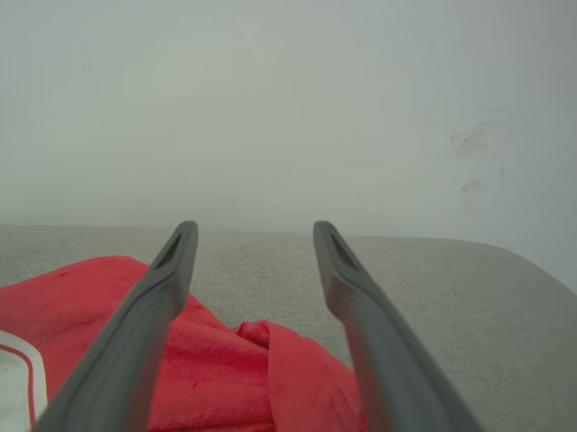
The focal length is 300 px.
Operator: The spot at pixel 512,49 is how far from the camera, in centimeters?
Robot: Looks like 51 cm.
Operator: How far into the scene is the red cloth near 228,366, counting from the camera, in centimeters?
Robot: Roughly 19 cm.
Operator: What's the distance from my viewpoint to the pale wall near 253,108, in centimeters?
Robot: The depth is 54 cm.
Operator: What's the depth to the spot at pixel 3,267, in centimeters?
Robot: Its depth is about 32 cm.
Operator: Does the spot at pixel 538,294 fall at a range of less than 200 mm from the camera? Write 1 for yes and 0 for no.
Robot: 0
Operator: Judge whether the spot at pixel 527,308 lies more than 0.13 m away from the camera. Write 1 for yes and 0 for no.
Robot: 1
